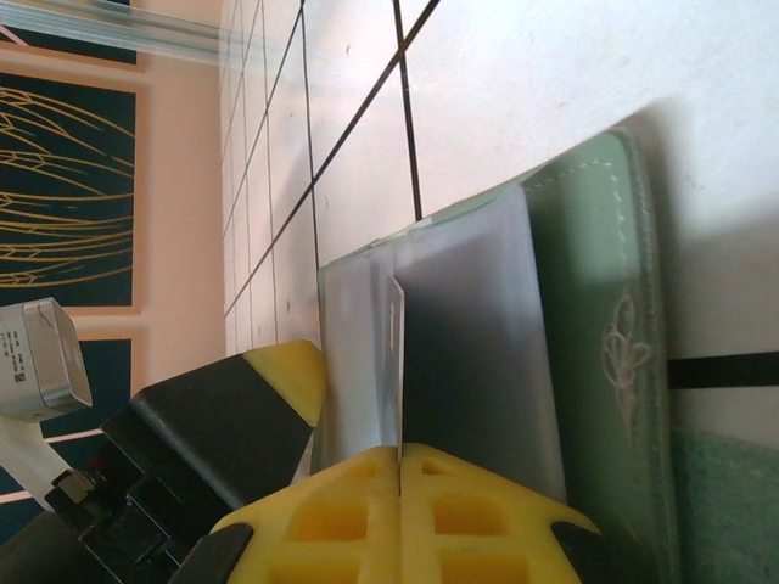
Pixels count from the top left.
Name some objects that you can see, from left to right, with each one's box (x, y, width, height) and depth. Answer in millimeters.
1. dark green framed picture: [0, 68, 145, 245]; 623 mm
2. dark green framed picture: [0, 0, 139, 68]; 637 mm
3. green mat: [672, 429, 107, 155]; 59 mm

